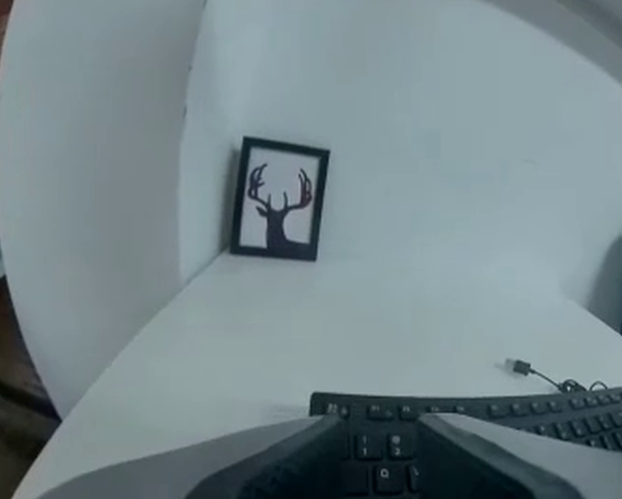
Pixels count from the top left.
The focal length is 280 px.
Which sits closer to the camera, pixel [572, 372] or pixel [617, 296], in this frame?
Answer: Pixel [572, 372]
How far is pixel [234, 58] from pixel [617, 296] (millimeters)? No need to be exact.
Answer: 1118 mm
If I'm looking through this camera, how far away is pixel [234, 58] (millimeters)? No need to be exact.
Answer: 395 mm
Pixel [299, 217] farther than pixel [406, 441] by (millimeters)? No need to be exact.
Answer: 363 mm
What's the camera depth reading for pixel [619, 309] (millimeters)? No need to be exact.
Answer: 533 mm
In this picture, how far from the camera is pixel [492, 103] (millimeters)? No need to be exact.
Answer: 447 mm
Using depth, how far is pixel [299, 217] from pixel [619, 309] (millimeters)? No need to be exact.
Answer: 989 mm
